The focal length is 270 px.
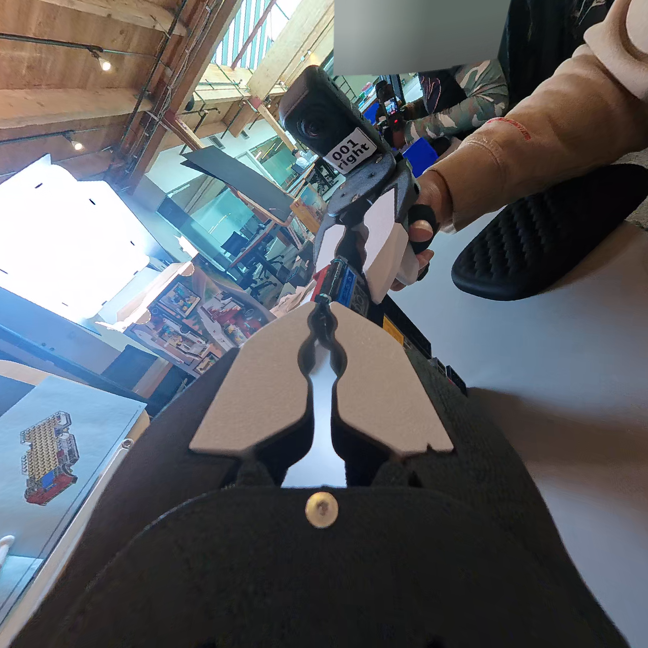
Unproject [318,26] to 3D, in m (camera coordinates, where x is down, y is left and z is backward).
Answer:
(-5.463, 0.102, -4.987)

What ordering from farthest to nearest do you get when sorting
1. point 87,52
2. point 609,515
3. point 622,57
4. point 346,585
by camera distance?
point 87,52 > point 622,57 > point 609,515 > point 346,585

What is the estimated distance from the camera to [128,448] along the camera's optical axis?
1.137ft

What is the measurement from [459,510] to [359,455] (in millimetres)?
26

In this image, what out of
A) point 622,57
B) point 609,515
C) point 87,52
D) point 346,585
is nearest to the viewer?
point 346,585

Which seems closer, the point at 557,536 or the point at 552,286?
the point at 557,536

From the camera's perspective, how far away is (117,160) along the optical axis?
4760 mm

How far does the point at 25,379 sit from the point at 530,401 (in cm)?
57.2

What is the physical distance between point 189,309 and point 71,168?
5529 mm

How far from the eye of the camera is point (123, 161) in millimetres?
4826

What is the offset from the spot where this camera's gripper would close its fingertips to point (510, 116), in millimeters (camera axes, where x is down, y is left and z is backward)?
(-196, -185, -125)

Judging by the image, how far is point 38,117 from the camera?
2.90 meters

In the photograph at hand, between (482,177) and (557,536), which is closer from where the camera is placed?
(557,536)

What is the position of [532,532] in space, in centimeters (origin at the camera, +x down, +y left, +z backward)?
(3.9, -3.9, -5.1)

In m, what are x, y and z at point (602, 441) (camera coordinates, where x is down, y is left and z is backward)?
(0.074, -0.174, -0.170)

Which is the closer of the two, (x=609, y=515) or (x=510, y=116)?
(x=609, y=515)

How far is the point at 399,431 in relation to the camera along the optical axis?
0.07 metres

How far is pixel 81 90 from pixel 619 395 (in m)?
5.48

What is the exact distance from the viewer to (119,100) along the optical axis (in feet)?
12.60

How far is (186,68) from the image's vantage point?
415.5 cm

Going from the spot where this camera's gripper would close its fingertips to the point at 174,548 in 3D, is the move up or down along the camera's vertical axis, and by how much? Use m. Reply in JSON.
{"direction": "down", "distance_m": 0.046}

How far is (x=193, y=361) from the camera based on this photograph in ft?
1.93

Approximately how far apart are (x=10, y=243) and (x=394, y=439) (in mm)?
700

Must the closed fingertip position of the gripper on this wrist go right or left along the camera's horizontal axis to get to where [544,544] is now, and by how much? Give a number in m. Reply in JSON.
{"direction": "right", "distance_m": 0.040}

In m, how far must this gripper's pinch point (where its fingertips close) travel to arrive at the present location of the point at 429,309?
0.26

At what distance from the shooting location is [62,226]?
520mm

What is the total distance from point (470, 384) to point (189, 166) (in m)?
1.21
